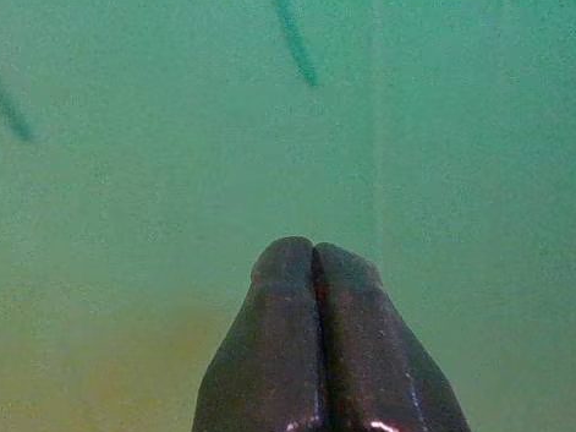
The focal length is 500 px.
sensor-to-spot at pixel (x=214, y=387) distance (mm) = 65
depth to the spot at pixel (x=292, y=392) (mm) = 59
distance between the spot at pixel (x=209, y=414) and the spot at pixel (x=292, y=392) (mm) = 12
lens-to-spot at pixel (x=209, y=414) distance (mm) = 62
the spot at pixel (x=377, y=431) camera range (mm) = 58
the spot at pixel (x=377, y=379) distance to camera (mm) = 62
depth to the spot at pixel (x=354, y=405) (mm) = 60
